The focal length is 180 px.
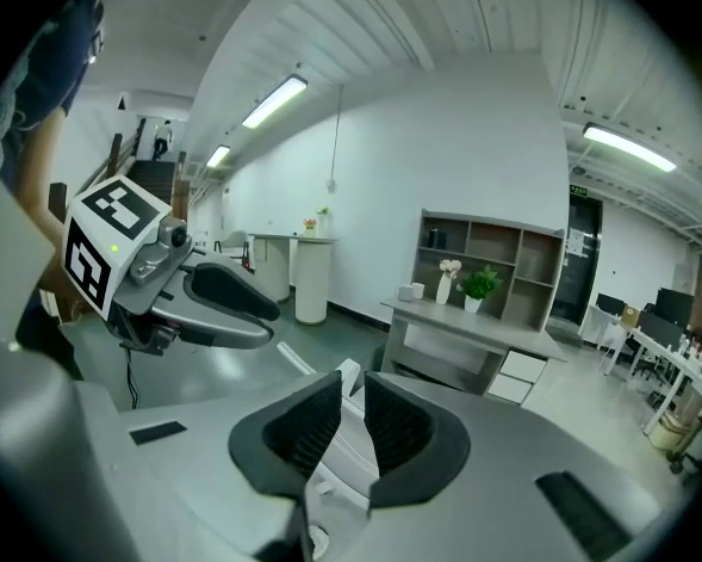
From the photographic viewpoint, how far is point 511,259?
901 mm

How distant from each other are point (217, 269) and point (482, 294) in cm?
111.4

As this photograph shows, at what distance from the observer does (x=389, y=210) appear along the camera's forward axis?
139.7cm

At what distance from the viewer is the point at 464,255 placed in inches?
39.74

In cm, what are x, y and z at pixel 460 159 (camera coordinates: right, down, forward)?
(75.7, -85.2, 100.3)

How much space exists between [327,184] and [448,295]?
156.8cm

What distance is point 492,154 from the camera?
865mm

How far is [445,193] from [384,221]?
517mm

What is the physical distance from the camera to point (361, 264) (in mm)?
1623

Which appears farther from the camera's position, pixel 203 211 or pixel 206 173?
pixel 203 211

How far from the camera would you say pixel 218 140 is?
2466 mm

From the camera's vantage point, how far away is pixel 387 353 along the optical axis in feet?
3.635

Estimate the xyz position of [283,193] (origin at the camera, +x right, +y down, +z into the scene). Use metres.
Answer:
(-0.928, -1.196, 2.254)

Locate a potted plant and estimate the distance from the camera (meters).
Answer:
[479, 285], 0.875 meters

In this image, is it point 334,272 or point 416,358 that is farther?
point 334,272

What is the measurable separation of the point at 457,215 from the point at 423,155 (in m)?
0.558

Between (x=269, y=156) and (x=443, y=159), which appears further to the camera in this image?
(x=269, y=156)

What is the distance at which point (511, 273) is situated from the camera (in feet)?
2.856
